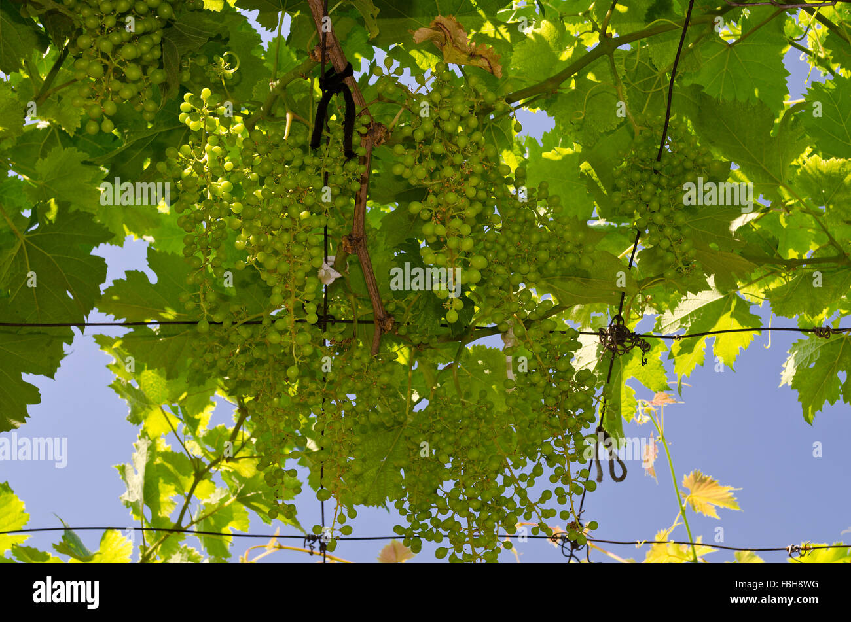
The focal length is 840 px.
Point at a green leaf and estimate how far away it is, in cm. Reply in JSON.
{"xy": [752, 140], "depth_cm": 73.9}
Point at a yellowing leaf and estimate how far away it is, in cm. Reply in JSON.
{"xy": [459, 45], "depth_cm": 58.1}
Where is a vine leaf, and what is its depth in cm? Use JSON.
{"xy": [706, 321], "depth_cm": 91.1}
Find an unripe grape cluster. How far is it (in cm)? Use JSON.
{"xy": [450, 172], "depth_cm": 55.0}
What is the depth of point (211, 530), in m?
1.048
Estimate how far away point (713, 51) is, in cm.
83.6
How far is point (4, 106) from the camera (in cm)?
68.8
